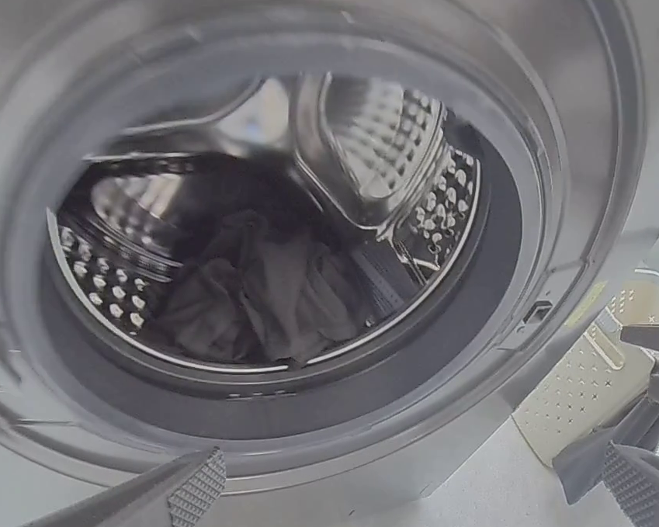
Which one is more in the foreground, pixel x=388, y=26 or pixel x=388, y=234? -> It's pixel x=388, y=26.
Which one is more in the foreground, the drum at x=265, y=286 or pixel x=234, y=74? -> It's pixel x=234, y=74.
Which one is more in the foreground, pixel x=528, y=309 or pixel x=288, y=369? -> It's pixel x=528, y=309.
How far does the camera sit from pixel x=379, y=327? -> I'd estimate 0.390 metres.
